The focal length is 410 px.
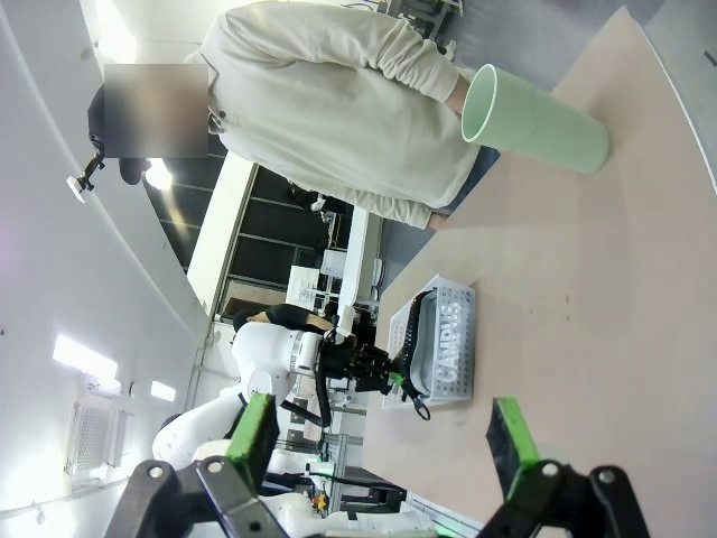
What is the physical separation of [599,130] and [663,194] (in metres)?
0.101

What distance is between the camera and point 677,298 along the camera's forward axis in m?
0.245

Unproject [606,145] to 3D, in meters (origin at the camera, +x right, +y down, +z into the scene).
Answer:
(0.251, -0.135, 0.333)

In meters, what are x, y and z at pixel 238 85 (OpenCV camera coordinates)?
(-0.220, -0.378, 0.706)

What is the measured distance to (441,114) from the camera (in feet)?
2.516

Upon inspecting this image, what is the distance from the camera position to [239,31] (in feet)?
2.082

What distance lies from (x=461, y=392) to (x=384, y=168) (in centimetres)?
49.2

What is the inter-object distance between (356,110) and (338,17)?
0.621 feet

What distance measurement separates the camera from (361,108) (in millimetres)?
746

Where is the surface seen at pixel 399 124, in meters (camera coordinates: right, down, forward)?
(0.093, -0.310, 0.764)

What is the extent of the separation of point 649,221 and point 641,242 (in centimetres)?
2.1

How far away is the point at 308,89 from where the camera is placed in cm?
71.0

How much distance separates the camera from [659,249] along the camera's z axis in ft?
0.888

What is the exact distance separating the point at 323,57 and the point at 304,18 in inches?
3.31

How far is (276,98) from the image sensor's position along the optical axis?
0.720m

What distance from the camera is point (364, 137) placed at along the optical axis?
2.571ft

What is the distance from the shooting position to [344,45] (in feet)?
2.112

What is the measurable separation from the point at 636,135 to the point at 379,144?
553mm
